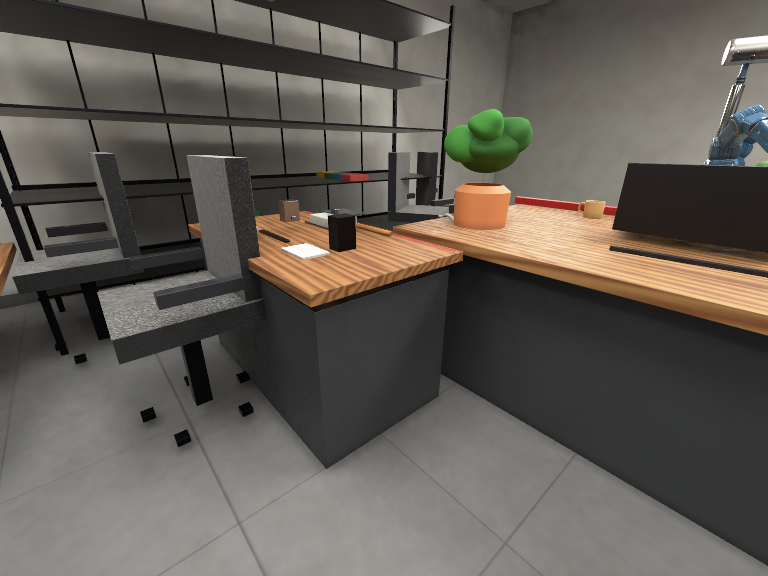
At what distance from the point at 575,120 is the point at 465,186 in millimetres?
4643

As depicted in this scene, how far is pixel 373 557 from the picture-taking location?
1046 millimetres

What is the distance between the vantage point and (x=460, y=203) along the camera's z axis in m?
1.72

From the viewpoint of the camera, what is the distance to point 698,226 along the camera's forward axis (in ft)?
4.40

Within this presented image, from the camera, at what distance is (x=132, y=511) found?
1.17 metres

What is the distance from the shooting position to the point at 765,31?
3.65 m

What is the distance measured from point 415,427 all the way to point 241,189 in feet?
3.91

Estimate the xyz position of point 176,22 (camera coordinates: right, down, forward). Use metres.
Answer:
(-1.676, -2.145, 2.834)

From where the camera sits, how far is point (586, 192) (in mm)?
5267

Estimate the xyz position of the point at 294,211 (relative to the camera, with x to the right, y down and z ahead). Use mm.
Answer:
(-445, -380, 1744)

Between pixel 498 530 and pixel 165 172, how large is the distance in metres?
3.49

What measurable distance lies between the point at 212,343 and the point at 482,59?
18.126 ft

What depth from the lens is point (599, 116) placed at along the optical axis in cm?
491.6

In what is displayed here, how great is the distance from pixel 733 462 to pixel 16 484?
93.38 inches

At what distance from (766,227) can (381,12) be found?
3061 millimetres

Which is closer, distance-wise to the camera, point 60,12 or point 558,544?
point 558,544

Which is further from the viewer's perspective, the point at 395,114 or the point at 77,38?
the point at 395,114

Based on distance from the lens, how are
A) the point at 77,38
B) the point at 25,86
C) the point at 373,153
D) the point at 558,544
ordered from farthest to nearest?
the point at 373,153 → the point at 25,86 → the point at 77,38 → the point at 558,544

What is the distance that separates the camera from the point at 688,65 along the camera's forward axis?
4.13 metres

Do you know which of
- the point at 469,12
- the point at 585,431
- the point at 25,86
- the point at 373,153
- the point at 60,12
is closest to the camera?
the point at 585,431

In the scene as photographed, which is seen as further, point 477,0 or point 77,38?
point 477,0

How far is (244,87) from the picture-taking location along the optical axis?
328.9 centimetres

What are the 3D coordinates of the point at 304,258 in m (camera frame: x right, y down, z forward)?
(-0.299, -0.111, 1.317)
